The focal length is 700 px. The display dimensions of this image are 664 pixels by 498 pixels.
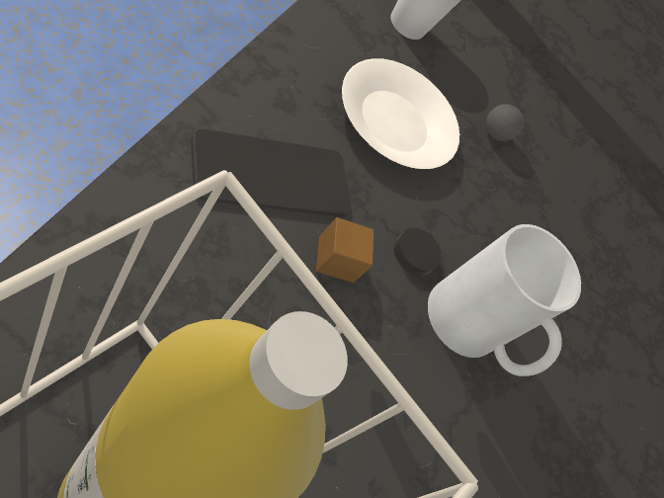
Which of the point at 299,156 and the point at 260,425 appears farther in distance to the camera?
the point at 299,156

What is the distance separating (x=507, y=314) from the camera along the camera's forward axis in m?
0.604

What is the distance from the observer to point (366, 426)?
387mm

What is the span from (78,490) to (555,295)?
0.437 metres

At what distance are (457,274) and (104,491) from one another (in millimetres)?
405

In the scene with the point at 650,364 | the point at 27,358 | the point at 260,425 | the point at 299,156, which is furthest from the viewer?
the point at 650,364

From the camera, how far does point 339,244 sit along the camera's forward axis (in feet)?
2.029

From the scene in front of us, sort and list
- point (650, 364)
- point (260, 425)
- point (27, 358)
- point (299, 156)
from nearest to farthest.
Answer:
point (260, 425) → point (27, 358) → point (299, 156) → point (650, 364)

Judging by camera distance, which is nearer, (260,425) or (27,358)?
(260,425)

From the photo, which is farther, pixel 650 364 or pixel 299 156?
pixel 650 364

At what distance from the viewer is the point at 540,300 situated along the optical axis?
656 millimetres

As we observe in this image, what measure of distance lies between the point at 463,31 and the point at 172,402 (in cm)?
78.2

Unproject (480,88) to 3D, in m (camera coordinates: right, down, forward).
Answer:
(0.185, -0.200, 0.884)

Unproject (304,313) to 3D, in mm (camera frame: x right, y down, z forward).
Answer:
(-9, 22, 242)

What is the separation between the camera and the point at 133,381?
28.4cm

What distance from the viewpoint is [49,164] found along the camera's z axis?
1310 millimetres

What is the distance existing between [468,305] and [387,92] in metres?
0.289

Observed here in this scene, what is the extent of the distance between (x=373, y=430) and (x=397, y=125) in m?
0.345

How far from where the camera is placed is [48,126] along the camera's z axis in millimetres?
1347

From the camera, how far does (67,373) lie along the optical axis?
49.5 centimetres

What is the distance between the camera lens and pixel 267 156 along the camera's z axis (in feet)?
2.194

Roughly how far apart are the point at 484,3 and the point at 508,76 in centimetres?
13.1

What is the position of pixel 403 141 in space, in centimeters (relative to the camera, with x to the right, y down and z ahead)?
(7.8, -11.7, 77.0)
